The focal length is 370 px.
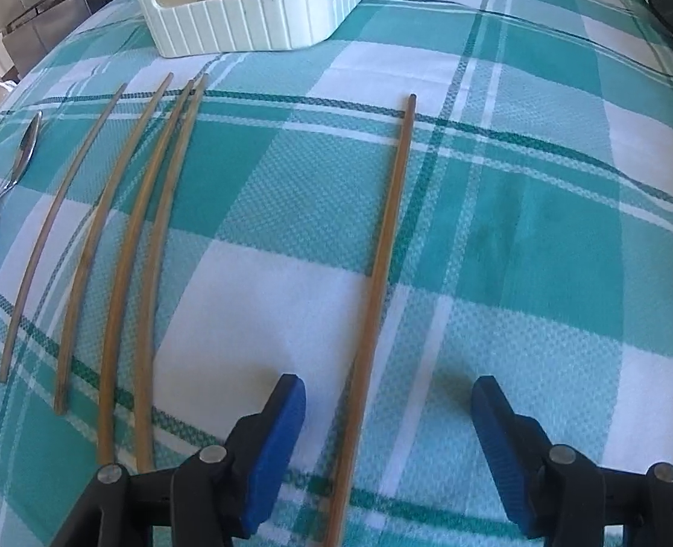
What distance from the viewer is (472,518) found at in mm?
97

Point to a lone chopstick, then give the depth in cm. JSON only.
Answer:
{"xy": [381, 289], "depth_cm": 13.8}

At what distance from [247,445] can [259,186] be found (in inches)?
4.73

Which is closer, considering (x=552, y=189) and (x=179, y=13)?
(x=552, y=189)

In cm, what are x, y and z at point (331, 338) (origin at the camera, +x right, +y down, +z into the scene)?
(-0.2, 2.3, 13.2)

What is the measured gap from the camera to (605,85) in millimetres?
184

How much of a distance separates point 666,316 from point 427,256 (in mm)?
113

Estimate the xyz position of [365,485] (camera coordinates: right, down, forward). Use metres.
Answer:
(0.008, 0.070, 0.108)

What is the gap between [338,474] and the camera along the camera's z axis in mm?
110

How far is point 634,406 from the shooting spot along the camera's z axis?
0.332 feet

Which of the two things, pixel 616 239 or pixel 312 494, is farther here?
pixel 616 239

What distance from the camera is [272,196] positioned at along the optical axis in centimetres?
16.5

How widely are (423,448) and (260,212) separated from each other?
117 millimetres

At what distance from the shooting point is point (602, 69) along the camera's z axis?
19.4 cm

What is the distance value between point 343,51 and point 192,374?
0.213 meters

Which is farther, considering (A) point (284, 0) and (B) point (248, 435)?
(A) point (284, 0)

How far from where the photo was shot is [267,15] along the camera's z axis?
200mm

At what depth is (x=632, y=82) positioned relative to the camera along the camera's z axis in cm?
18.5
